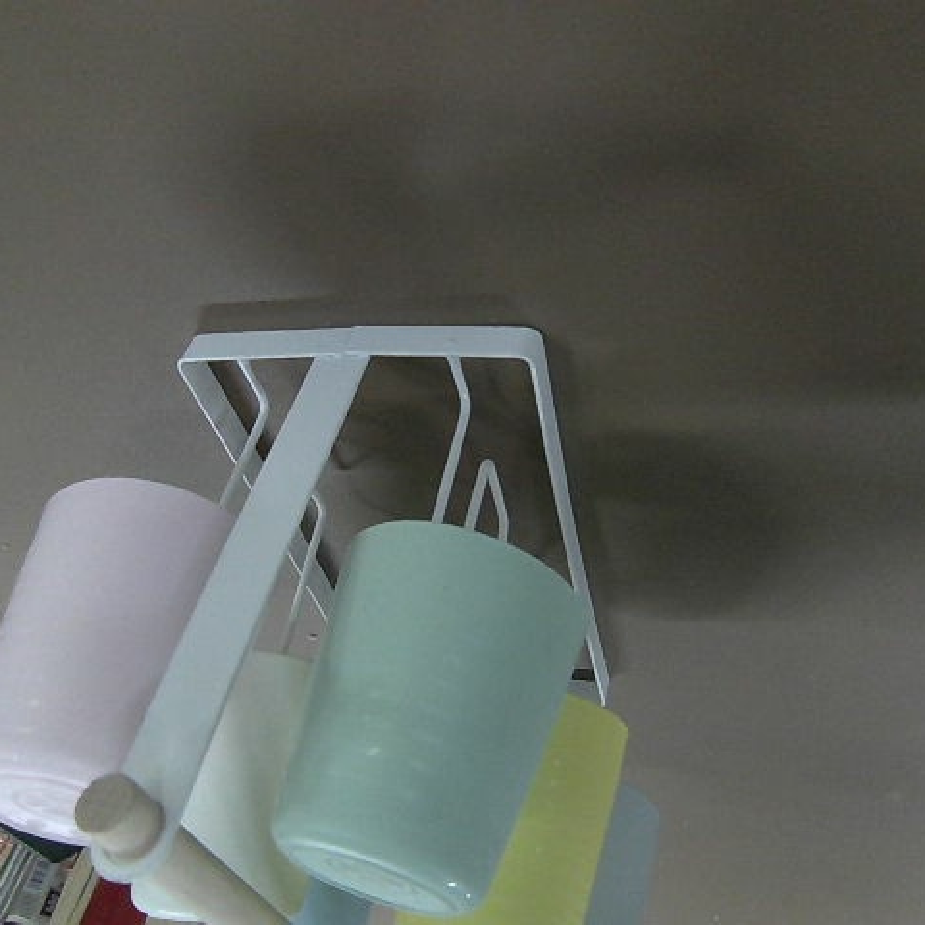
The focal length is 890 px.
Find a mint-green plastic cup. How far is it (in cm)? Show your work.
Position in the image: (446, 660)
Opposite edges: (313, 681), (542, 755)
Span in the image = √((542 - 313)² + (755 - 681)²) = 241 px
Real span ≈ 6.5 cm
Distance = focal length × real span / span in the image = 890 × 6.5 / 241 = 24.0 cm
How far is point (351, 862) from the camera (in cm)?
21.7
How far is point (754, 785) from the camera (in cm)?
51.5
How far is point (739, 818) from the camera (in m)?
0.56
